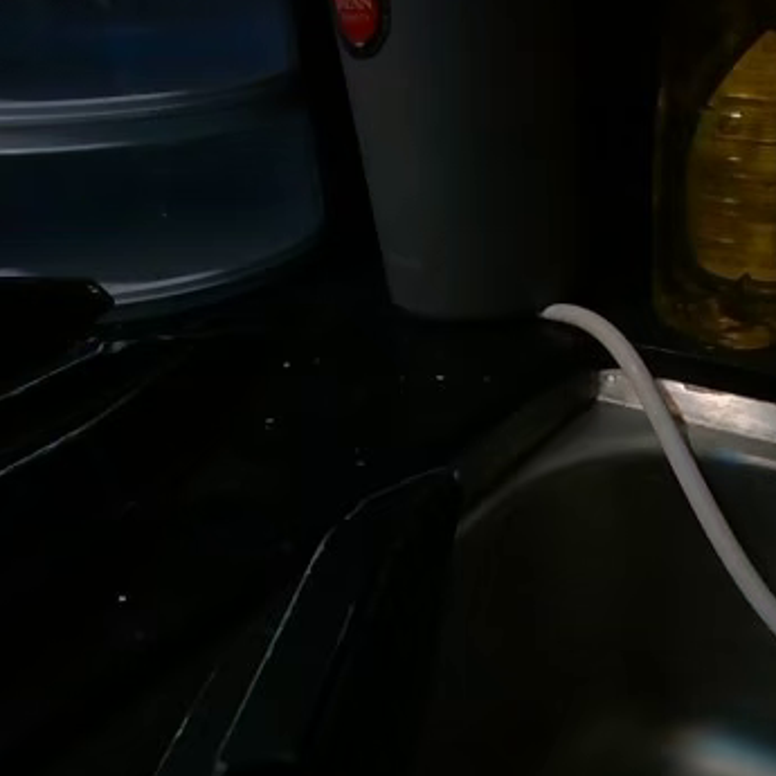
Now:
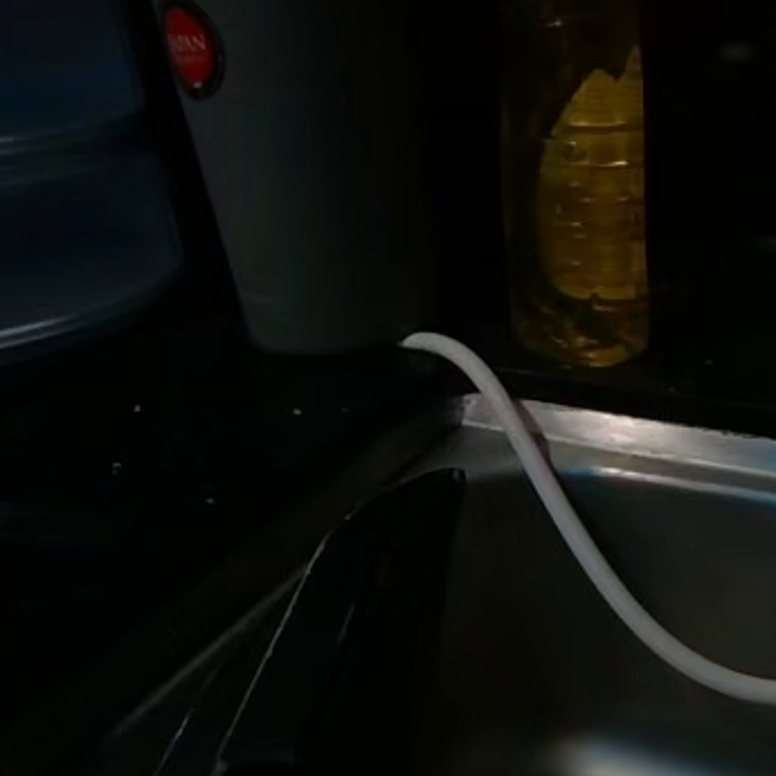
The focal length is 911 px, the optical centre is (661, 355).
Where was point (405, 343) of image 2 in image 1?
[545, 313]
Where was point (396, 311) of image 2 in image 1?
[537, 281]
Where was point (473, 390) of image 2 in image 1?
[613, 366]
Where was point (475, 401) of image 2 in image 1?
[614, 377]
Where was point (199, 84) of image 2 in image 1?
[361, 43]
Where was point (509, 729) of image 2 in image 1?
[627, 711]
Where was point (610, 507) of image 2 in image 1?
[751, 496]
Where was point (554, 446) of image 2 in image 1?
[693, 429]
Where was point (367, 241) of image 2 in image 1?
[515, 209]
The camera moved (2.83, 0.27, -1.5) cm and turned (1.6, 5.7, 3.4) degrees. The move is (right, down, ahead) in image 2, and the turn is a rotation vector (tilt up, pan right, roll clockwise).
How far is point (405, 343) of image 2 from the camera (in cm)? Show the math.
In image 1: (545, 313)
Lens distortion: small
Without the rotation = (545, 313) rotated by (-1.6, -5.7, -3.4) degrees = (450, 348)
Shift in x = 450 - 405 = 45 px
Pixels from centre = 450 - 661 = -211 px
Depth = (focal length × move right - pixels from centre × move ahead) / shift = (911 × 2.83 - (-211) × (-1.5)) / 45 = (2578.13 - 316.5) / 45 = 2261.63 / 45 = 50.3 cm
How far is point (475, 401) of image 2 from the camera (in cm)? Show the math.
In image 1: (614, 377)
Lens distortion: small
Without the rotation = (614, 377) rotated by (-1.6, -5.7, -3.4) degrees = (524, 408)
Shift in x = 524 - 475 = 49 px
Pixels from centre = 524 - 661 = -137 px
Depth = (focal length × move right - pixels from centre × move ahead) / shift = (911 × 2.83 - (-137) × (-1.5)) / 49 = (2578.13 - 205.5) / 49 = 2372.63 / 49 = 48.4 cm
